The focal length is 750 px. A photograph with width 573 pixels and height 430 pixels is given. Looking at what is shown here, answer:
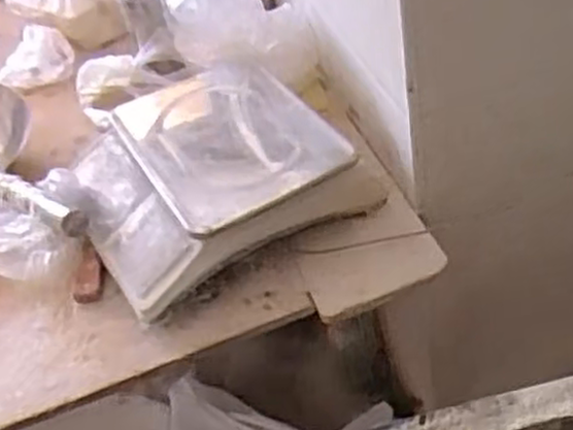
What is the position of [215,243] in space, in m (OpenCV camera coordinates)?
(-0.075, 0.033, 0.882)

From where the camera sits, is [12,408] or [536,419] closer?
[536,419]

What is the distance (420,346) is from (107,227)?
71.7 centimetres

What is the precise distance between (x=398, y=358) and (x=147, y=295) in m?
0.763

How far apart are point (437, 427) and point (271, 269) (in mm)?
343

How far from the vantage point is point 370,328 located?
154.9 centimetres

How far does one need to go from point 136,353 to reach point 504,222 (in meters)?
0.506

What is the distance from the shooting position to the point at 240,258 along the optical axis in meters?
0.893

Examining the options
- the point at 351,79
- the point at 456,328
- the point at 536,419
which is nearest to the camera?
the point at 536,419

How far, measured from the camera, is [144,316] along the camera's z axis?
2.954 ft

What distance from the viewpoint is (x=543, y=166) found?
3.227 ft

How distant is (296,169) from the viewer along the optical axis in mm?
988

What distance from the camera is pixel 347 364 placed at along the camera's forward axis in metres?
1.591

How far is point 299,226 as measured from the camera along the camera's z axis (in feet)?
3.055

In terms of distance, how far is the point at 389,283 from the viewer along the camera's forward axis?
0.898 m

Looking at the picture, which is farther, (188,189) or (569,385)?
(188,189)

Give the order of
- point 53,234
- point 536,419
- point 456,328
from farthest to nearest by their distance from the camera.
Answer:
point 456,328, point 53,234, point 536,419

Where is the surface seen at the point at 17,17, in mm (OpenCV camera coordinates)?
(-482, -366, 1513)

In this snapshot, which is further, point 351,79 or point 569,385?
point 351,79

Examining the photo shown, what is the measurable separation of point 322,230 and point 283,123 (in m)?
0.162

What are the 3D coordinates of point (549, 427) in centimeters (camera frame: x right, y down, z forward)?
(23.6, 19.3, 64.5)

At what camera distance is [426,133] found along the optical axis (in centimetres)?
100.4

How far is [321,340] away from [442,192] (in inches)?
26.65
